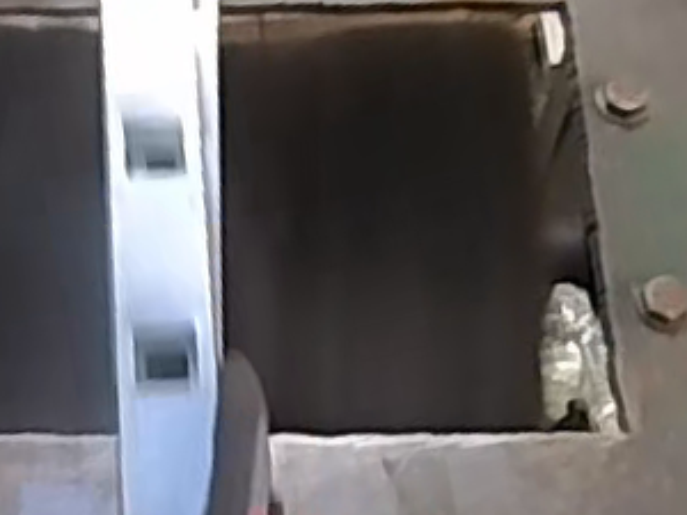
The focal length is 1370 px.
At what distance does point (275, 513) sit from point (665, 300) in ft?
0.813

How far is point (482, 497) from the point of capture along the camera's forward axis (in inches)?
25.26

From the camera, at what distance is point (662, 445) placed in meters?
0.661

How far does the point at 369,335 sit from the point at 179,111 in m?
0.141

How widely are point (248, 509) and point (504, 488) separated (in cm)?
17.1

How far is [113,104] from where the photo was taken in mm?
586

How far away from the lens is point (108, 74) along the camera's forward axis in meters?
0.591

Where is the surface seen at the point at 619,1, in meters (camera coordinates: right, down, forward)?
(0.148, -0.139, 0.766)

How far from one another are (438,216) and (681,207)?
0.138m

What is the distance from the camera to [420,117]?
26.18 inches

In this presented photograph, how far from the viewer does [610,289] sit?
69.5cm

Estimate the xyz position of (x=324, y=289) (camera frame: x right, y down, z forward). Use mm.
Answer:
(-10, 15, 643)

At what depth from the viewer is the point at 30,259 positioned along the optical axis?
0.644m

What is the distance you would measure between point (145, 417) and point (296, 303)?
0.126 m

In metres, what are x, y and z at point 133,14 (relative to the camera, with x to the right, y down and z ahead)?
(-0.093, -0.108, 0.603)

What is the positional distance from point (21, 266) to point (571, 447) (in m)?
0.275

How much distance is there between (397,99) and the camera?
2.187ft

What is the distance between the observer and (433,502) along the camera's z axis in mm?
637
